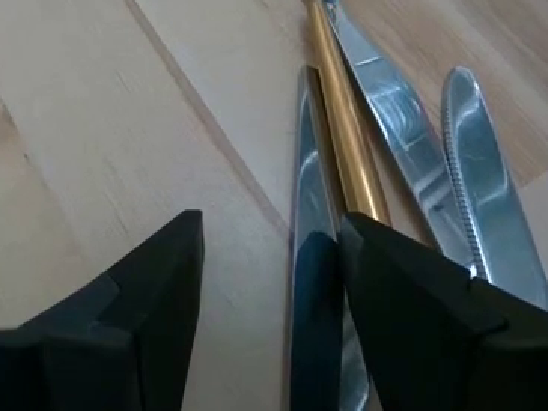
Which side should I shove the silver blade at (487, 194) from, left or right, so it slides out of the frame across the closer side edge? left
If I push the silver blade from its right side, will it move away from the centre or toward the centre of the photo? toward the centre
